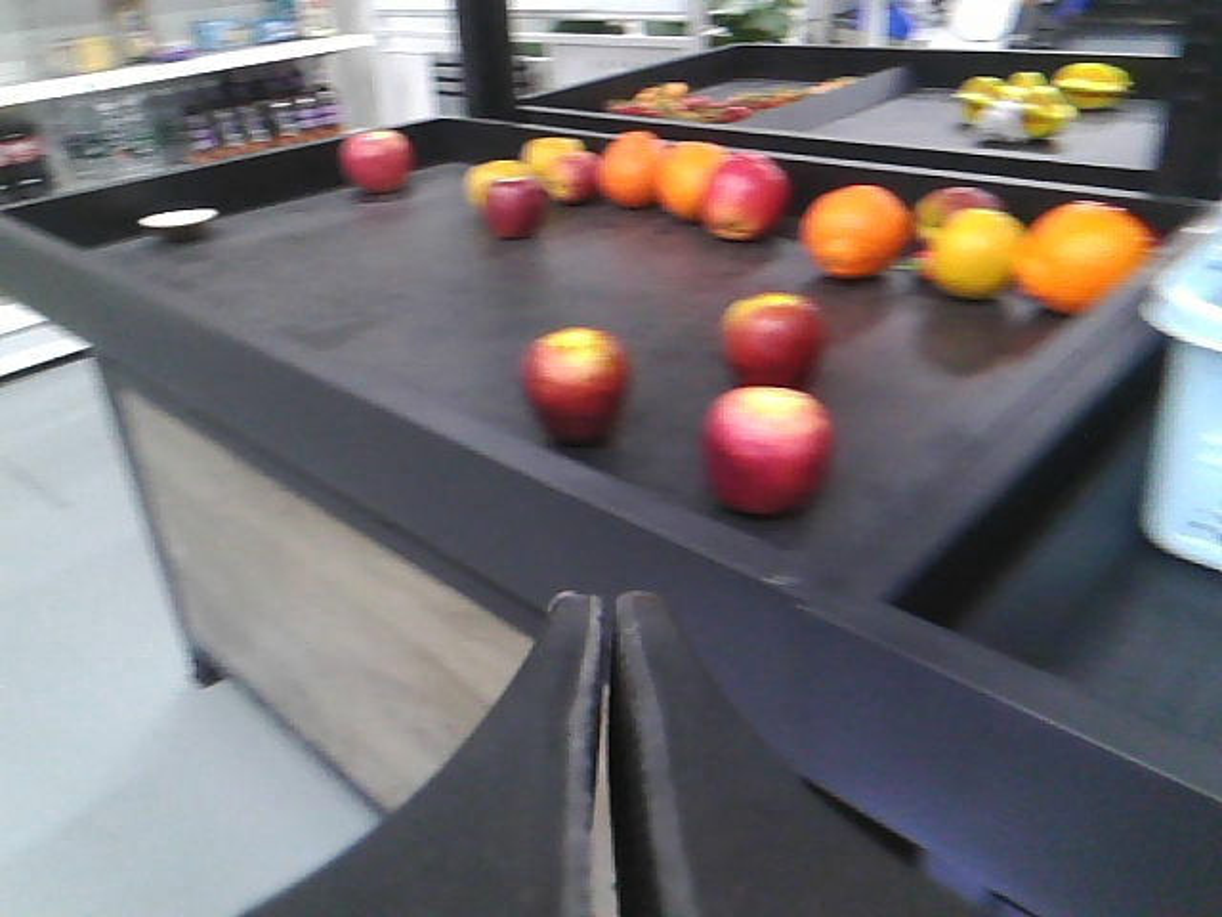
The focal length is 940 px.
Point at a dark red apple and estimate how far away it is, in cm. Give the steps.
Pixel: (749, 186)
Edge pixels: (733, 239), (761, 154)
Apparent size = sqrt((761 - 733)^2 + (239 - 154)^2) = 89 px
Actual size ≈ 10.0 cm
Distance = focal length * actual size / apparent size = 940 * 10.0 / 89 = 105.6 cm
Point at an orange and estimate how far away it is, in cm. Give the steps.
Pixel: (854, 230)
Edge pixels: (819, 265), (890, 193)
Apparent size = sqrt((890 - 819)^2 + (265 - 193)^2) = 101 px
Actual size ≈ 9.7 cm
Distance = focal length * actual size / apparent size = 940 * 9.7 / 101 = 90.3 cm
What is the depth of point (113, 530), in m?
1.947
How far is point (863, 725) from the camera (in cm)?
41.1
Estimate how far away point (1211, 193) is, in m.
0.927
